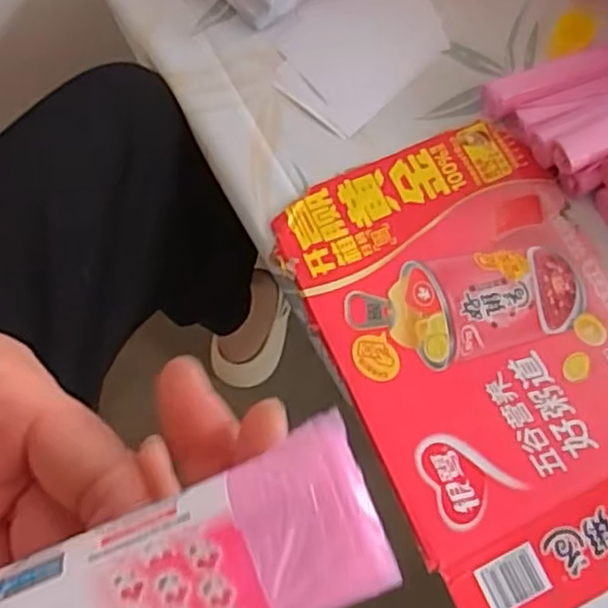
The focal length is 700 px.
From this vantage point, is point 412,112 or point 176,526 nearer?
point 176,526

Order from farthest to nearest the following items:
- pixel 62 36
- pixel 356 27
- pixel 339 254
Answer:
pixel 62 36, pixel 356 27, pixel 339 254

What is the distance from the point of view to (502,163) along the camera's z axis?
0.50 m

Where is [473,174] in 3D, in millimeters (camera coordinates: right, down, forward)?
(127, -96, 504)

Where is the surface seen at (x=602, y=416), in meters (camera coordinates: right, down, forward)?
(0.193, 0.073, 0.441)

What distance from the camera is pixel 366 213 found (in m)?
0.50

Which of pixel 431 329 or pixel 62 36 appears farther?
pixel 62 36

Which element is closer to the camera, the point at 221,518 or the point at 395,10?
the point at 221,518

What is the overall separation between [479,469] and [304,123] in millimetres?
282

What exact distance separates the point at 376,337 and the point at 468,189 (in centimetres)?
13.3

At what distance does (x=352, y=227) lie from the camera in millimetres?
498

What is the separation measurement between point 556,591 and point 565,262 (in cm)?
21.2

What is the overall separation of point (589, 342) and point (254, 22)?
354 mm

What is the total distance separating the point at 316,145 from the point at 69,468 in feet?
1.25

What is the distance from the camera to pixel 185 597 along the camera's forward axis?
14.1cm

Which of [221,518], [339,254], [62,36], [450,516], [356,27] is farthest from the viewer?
[62,36]

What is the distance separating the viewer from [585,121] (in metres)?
0.47

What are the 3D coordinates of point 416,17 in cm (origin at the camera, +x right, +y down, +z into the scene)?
(9.3, -23.4, 55.1)

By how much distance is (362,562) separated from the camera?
0.14 meters

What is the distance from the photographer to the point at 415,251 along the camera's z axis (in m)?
0.49

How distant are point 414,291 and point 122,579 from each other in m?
0.36

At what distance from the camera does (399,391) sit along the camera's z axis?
1.504 feet

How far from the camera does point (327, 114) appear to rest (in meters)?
0.53
